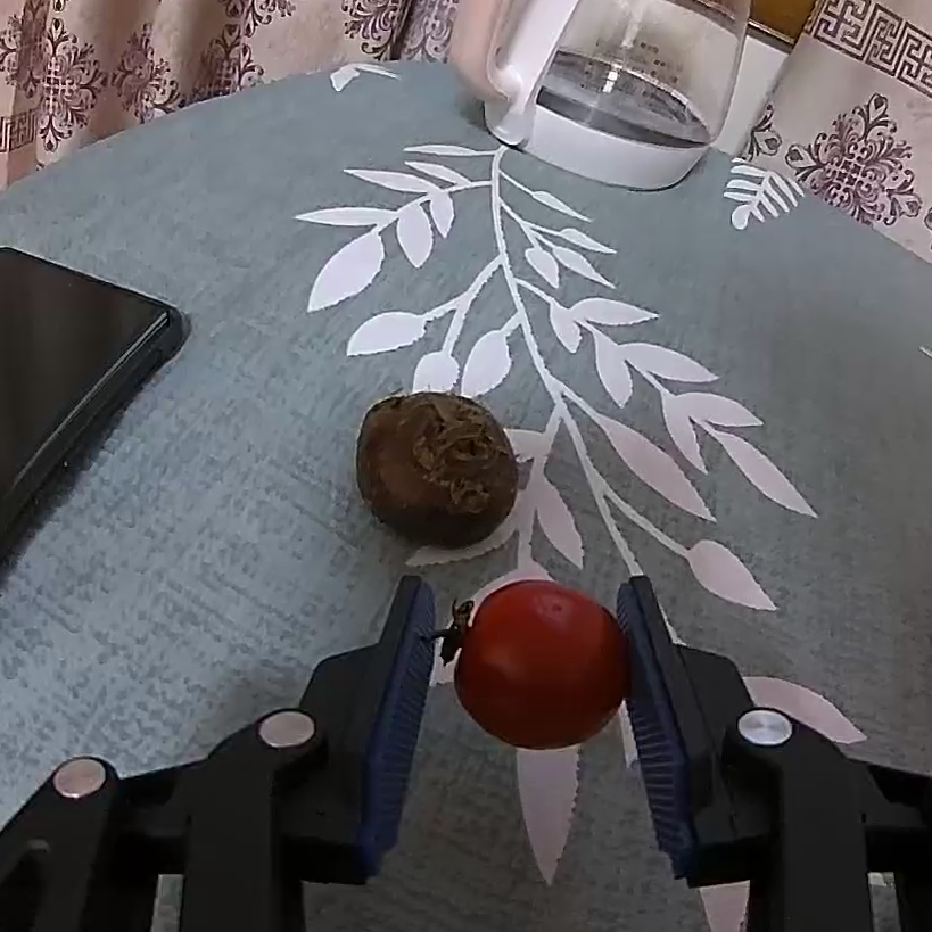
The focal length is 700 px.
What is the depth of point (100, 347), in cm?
16.0
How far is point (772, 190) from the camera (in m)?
0.46
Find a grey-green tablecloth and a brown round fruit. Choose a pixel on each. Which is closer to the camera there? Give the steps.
Grey-green tablecloth: pixel (187, 703), depth ≈ 11.5 cm
Brown round fruit: pixel (436, 472), depth ≈ 15.9 cm
Comparison: 11.5 < 15.9
Answer: grey-green tablecloth
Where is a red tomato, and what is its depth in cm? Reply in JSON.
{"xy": [541, 666], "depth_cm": 10.3}
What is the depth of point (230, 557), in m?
0.14
